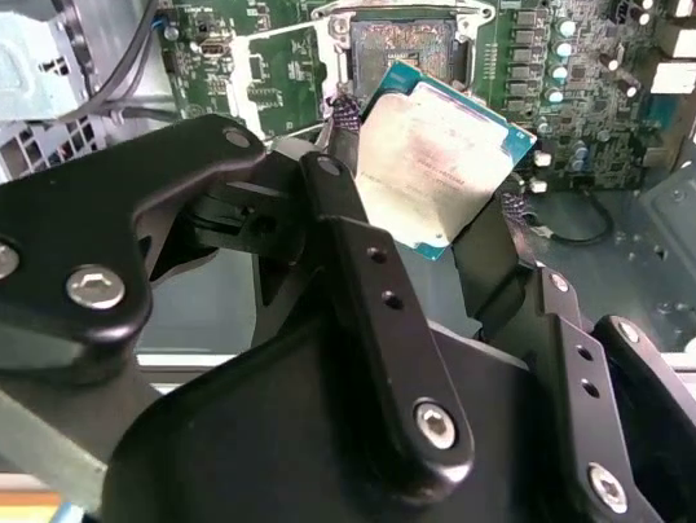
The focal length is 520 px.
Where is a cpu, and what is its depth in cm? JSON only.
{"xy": [436, 167], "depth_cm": 14.4}
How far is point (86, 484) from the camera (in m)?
0.057
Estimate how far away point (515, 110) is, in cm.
31.7
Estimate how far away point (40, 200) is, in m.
0.068
